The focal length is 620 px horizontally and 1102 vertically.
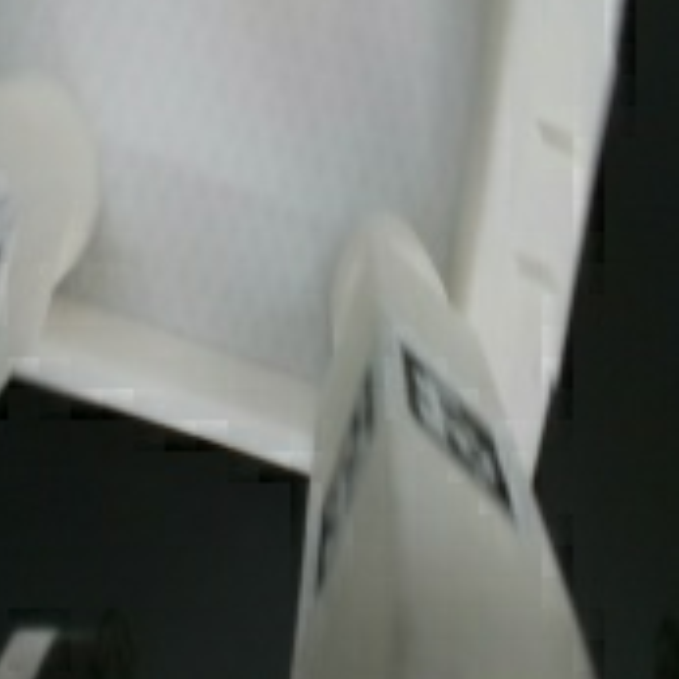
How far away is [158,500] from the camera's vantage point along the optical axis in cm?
20.2

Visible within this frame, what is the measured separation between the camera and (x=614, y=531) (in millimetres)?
214

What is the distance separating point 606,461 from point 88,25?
180 mm

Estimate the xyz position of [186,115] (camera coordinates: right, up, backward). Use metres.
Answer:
(-0.044, 0.036, -0.181)

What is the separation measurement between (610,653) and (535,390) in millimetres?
86

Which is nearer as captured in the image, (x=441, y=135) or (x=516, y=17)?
(x=516, y=17)

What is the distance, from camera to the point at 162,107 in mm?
180

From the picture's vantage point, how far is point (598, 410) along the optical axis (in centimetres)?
20.6

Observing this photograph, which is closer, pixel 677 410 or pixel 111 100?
pixel 111 100

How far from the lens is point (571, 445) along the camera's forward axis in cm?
20.8

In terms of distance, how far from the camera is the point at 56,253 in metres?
0.157

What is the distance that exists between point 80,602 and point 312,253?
100mm

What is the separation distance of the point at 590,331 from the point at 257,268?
0.357 feet

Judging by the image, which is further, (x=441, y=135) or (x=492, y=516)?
(x=441, y=135)

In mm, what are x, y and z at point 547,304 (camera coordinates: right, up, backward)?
(57, 5, -168)

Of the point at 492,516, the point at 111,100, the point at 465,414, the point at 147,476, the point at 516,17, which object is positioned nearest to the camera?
the point at 492,516

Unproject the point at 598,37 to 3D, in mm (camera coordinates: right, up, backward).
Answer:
(67, 44, -158)

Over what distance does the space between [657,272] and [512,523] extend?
0.132 metres

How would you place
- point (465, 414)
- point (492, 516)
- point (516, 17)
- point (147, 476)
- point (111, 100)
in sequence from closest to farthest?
point (492, 516) < point (465, 414) < point (516, 17) < point (111, 100) < point (147, 476)

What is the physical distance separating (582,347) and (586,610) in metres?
0.056

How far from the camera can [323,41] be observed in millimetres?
180

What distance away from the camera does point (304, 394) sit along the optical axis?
188 mm

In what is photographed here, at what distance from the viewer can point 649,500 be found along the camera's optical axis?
21.3 cm
